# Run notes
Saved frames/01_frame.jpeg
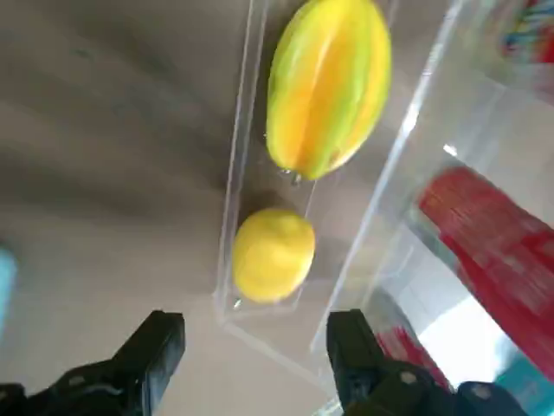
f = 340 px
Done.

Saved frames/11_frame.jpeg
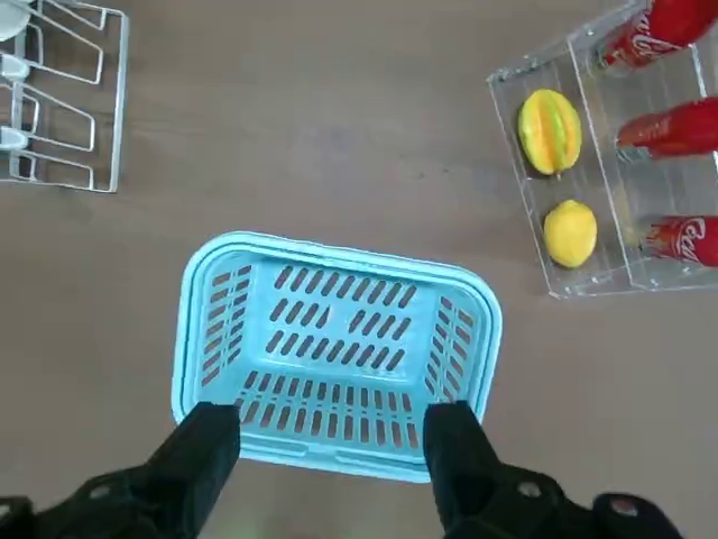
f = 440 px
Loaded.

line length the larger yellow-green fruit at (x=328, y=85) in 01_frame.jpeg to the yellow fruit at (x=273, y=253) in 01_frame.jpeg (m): 0.125
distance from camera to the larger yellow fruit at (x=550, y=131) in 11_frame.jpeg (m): 0.523
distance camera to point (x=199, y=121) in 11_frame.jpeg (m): 0.572
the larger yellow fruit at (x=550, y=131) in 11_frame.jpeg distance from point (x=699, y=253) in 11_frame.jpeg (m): 0.210
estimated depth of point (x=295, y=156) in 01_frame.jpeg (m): 0.206
